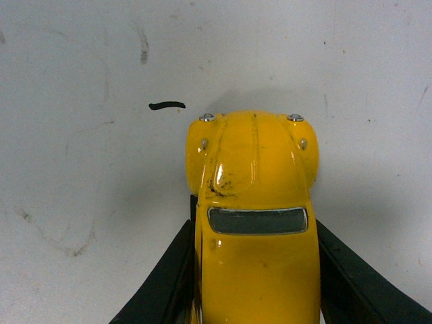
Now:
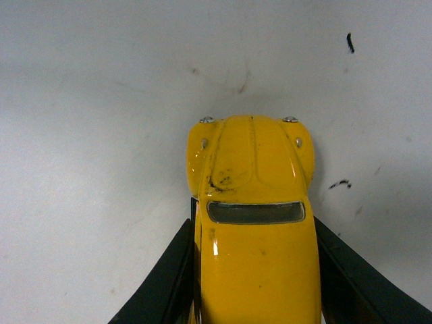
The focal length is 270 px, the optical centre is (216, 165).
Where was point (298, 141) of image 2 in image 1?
moved
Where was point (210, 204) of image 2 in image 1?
moved
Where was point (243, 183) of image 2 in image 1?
moved
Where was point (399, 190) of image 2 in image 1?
out of view
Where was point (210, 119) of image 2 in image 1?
moved
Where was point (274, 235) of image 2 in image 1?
moved
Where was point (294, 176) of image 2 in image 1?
moved
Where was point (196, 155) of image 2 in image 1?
moved
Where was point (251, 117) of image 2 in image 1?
moved
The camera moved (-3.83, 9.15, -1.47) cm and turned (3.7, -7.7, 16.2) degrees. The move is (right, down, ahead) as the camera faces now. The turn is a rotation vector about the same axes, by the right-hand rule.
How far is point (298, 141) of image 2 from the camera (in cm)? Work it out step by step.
In image 1: it moved, so can't triangulate
Depth by eye ~ 9.2 cm
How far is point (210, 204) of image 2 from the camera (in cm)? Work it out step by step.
In image 1: it moved, so can't triangulate
Depth by eye ~ 8.1 cm
